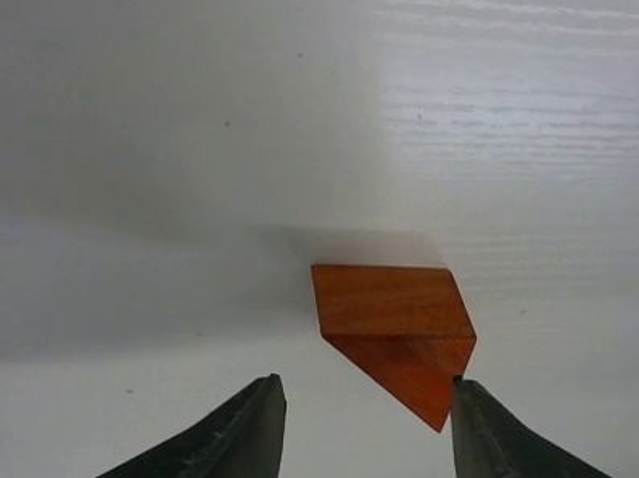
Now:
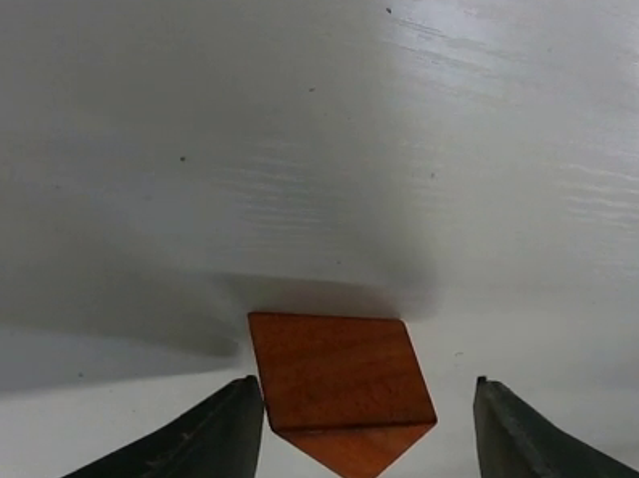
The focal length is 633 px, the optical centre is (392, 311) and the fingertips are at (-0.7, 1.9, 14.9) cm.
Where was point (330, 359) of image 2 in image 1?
[379, 294]
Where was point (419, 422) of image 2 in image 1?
[457, 337]
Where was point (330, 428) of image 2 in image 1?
[374, 339]
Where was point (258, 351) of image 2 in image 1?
[317, 290]
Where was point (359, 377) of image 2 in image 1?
[404, 305]
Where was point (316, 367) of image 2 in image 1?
[365, 298]
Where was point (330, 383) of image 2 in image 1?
[377, 308]
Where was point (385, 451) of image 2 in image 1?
[439, 374]
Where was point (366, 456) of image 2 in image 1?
[423, 381]
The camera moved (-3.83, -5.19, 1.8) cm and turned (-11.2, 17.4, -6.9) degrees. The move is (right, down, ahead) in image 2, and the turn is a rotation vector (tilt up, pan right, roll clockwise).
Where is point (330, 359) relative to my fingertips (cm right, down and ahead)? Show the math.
In image 1: (379, 294)
Lens distortion: small
Without the rotation = (379, 294) rotated by (11.2, -17.4, 6.9) degrees = (186, 149)
Disparity in y = 149 - 359 = -210 px
Pixels from centre = 149 - 311 = -162 px
Depth = (focal length * move down - pixels from centre * move ahead) / disparity = (633 * (-5.19) - (-162) * 1.8) / (-210) = (-3285.27 - (-291.6)) / (-210) = -2993.67 / (-210) = 14.3 cm
Right of the camera = (x - centre x) * depth / focal length = (330 - 392) * 14.3 / 633 = -1.4 cm
Down from the camera = (y - centre y) * depth / focal length = (359 - 311) * 14.3 / 633 = 1.1 cm
From the fingertips = (right, down, depth) - fingertips = (-1.4, 1.1, 14.3) - (-0.7, 1.9, 14.9) = (-0.7, -0.8, -0.6) cm
Is that point where the fingertips would close? yes
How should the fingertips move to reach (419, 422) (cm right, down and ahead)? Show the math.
In image 1: (457, 337)
Lens distortion: small
Without the rotation = (457, 337) rotated by (11.2, -17.4, 6.9) degrees = (266, 207)
Disparity in y = 207 - 422 = -215 px
Pixels from centre = 207 - 311 = -104 px
Depth = (focal length * move down - pixels from centre * move ahead) / disparity = (633 * (-5.19) - (-104) * 1.8) / (-215) = (-3285.27 - (-187.2)) / (-215) = -3098.07 / (-215) = 14.4 cm
Right of the camera = (x - centre x) * depth / focal length = (419 - 392) * 14.4 / 633 = 0.6 cm
Down from the camera = (y - centre y) * depth / focal length = (422 - 311) * 14.4 / 633 = 2.5 cm
From the fingertips = (right, down, depth) - fingertips = (0.6, 2.5, 14.4) - (-0.7, 1.9, 14.9) = (1.3, 0.6, -0.5) cm
Is that point where the fingertips would close? yes
